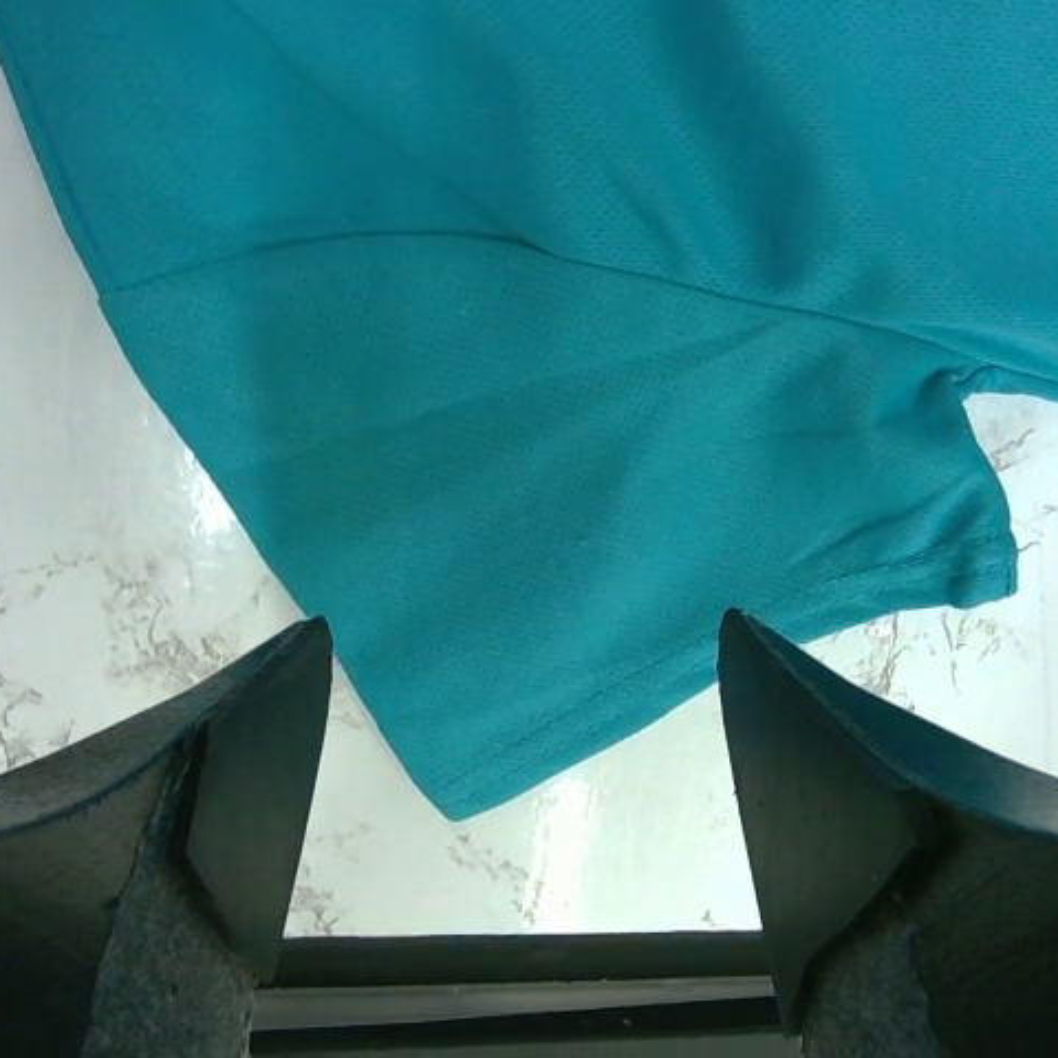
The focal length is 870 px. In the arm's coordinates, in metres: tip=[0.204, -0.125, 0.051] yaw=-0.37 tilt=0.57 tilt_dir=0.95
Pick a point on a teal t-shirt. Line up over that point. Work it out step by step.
Teal t-shirt: at (569, 329)
Where the gripper would land: (494, 561)
Gap right in the picture ≈ 0.016 m
Gap up in the picture ≈ 0.048 m
Picture right, in the arm's axes = (cos(yaw), sin(yaw)) = (cos(-0.37), sin(-0.37)) = (0.932, -0.362)
Picture up, in the arm's axes = (-sin(yaw), cos(yaw)) = (0.362, 0.932)
Move = gap right × picture right + gap up × picture up = 0.016 × (0.932, -0.362) + 0.048 × (0.362, 0.932) = (0.032, 0.039) m
Goal = tip + move = (0.204, -0.125) + (0.032, 0.039) = (0.236, -0.086) m
Distance to move = √(0.032² + 0.039²) = 0.050 m
Lined up already (within 0.02 m)? 0.050 ≥ 0.02, so no
